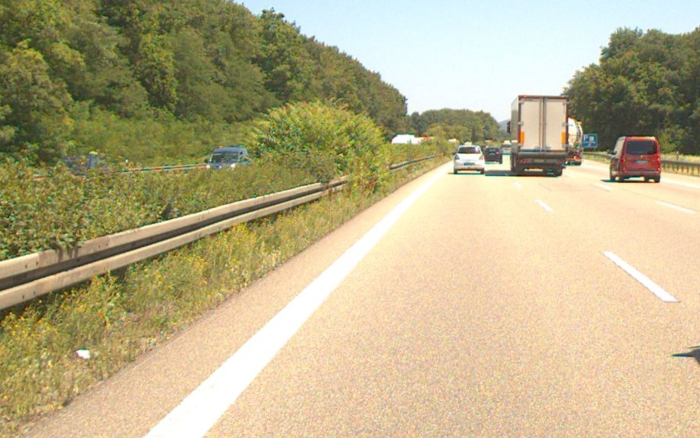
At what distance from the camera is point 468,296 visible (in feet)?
41.8

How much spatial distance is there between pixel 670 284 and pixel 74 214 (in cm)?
685

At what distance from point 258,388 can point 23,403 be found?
136 cm

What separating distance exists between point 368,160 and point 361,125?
1.26m

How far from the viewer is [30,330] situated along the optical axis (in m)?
8.51

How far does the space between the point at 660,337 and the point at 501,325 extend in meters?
1.42

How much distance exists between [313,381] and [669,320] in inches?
160

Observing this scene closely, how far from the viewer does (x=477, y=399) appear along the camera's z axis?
7.75m

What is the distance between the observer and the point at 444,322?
36.0 ft

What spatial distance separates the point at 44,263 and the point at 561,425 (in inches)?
162

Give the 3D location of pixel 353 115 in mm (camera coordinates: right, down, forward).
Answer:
(115, -2856, 36903)

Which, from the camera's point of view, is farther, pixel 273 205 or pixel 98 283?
pixel 273 205

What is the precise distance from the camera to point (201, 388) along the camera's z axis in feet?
26.3

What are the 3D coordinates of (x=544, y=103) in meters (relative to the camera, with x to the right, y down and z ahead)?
(9.81, -5.56, 63.42)

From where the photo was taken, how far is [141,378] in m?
8.43

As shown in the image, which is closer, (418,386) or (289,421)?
(289,421)

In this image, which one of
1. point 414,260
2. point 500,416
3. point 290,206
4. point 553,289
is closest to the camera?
point 500,416

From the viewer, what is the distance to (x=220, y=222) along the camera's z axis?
1602cm

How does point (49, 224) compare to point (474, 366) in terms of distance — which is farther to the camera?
point (49, 224)

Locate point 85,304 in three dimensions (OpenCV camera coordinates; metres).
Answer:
(-2.03, 0.63, 10.14)

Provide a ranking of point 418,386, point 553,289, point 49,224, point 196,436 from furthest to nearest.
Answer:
1. point 553,289
2. point 49,224
3. point 418,386
4. point 196,436

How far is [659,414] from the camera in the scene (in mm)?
7076

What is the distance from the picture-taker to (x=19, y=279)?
29.7 ft
